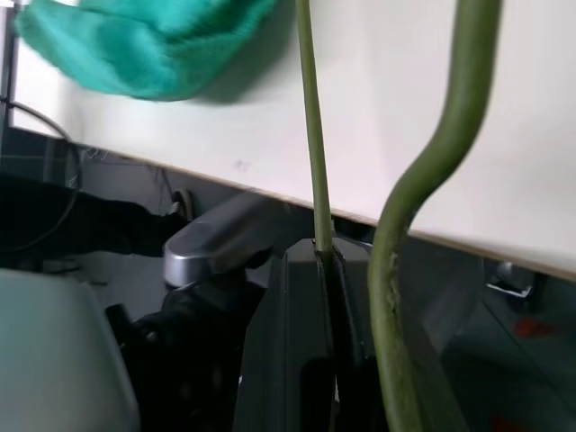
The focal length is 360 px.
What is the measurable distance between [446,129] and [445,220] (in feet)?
0.255

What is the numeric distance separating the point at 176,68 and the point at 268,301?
14.8cm

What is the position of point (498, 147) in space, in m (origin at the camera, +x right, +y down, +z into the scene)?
(0.067, -0.022, 0.110)

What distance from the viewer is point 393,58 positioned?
136mm

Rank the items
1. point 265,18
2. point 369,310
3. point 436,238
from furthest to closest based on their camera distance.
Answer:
point 265,18 > point 436,238 > point 369,310

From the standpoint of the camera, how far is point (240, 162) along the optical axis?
0.633 ft

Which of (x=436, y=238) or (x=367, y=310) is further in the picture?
(x=436, y=238)

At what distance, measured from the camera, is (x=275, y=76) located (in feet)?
0.567

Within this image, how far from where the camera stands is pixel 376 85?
5.52 inches

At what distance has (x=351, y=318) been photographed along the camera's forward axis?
6.3 centimetres

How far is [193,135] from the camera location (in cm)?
22.1

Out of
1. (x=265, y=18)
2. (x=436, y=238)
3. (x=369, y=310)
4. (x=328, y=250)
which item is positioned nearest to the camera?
(x=369, y=310)

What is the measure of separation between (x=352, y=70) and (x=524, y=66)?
6.3 cm

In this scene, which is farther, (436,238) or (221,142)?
(221,142)

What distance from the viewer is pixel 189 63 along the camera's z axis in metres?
0.176

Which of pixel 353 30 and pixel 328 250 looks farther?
pixel 353 30

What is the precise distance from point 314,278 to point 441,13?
0.111m

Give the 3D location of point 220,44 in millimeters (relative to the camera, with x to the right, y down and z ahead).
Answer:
(-32, -85, 174)

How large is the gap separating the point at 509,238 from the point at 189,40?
0.539ft

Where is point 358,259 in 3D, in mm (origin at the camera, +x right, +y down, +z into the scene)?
(16, 9, 75)

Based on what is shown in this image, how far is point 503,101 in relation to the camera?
109 mm

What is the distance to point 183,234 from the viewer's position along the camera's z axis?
1.413 ft

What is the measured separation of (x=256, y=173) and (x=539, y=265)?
4.97 inches
